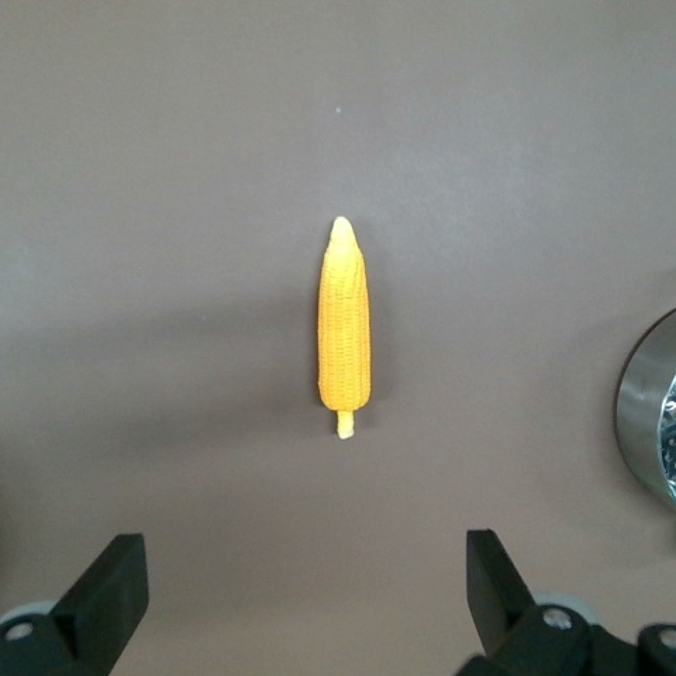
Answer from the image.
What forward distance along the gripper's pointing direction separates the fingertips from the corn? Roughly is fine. 34 centimeters
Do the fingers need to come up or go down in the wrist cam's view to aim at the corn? up
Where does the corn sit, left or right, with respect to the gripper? right
